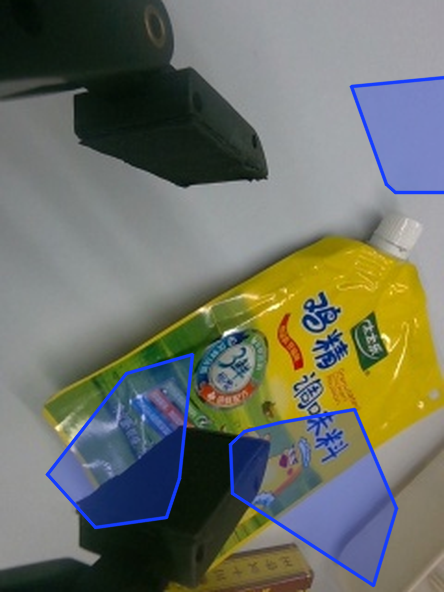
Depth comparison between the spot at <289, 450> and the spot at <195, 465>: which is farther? The spot at <289, 450>.
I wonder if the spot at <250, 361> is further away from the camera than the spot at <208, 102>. Yes.
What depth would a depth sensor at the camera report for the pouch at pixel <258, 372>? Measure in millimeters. Approximately 201 mm.
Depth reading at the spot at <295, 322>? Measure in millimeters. Approximately 204 mm.
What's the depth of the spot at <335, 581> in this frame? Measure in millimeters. Approximately 306 mm.
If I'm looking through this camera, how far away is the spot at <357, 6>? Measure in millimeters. Approximately 178 mm.
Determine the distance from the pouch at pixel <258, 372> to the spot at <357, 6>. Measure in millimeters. Approximately 178 mm.
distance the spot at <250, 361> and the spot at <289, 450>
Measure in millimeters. Approximately 63 mm.
